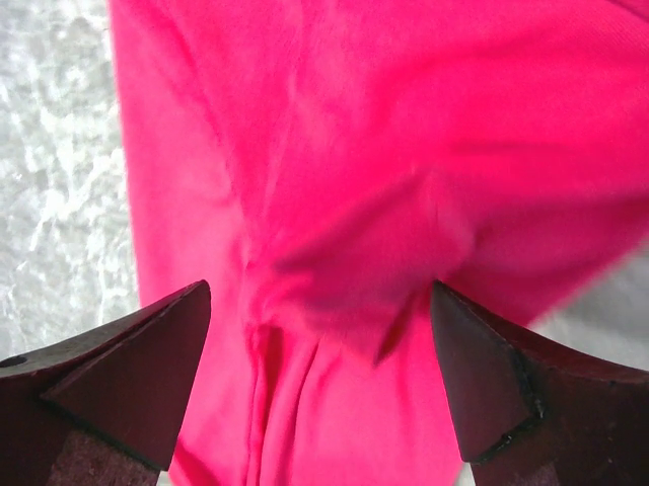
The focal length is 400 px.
In which direction and by how much should the end effector translate sideways to align with the fabric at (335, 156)?
right 0.006 m
Tell me how much farther the gripper must advance to line up with the fabric.
Options: 0.032 m | 0.011 m | 0.018 m
0.032 m
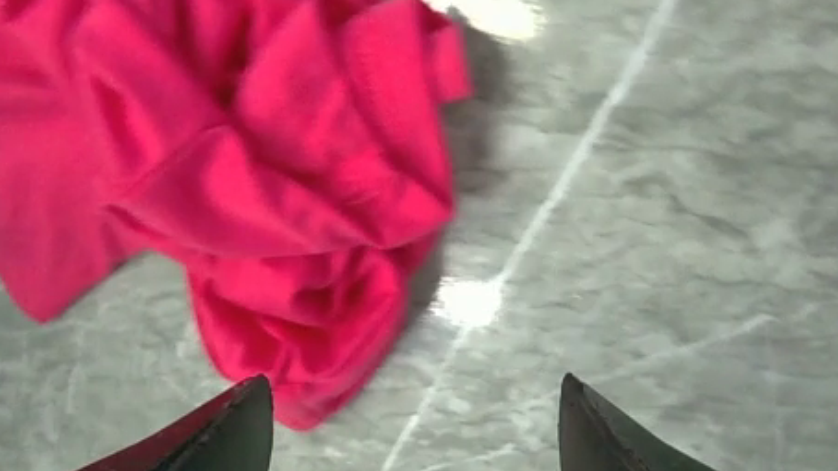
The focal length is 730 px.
In which direction and by how much should the end effector translate sideways to align with the red cloth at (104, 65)?
Options: right 0.095 m | left 0.095 m
left 0.095 m
Tell me how much farther the gripper must advance to line up with the red cloth.
Options: 0.213 m | 0.030 m | 0.057 m | 0.110 m
0.110 m
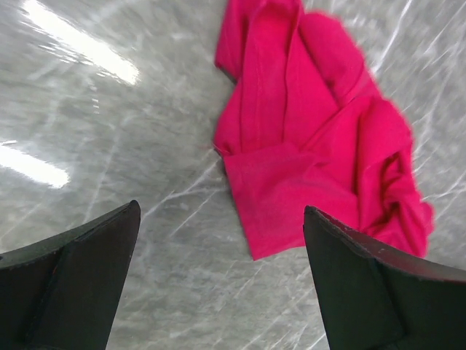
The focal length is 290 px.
In which direction and by how much should the end effector translate sideways to align with the red cloth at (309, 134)?
Options: right 0.077 m | left 0.077 m
right 0.077 m
Tell me how much farther the gripper must advance to line up with the red cloth.
Options: 0.059 m | 0.120 m | 0.029 m | 0.014 m
0.120 m
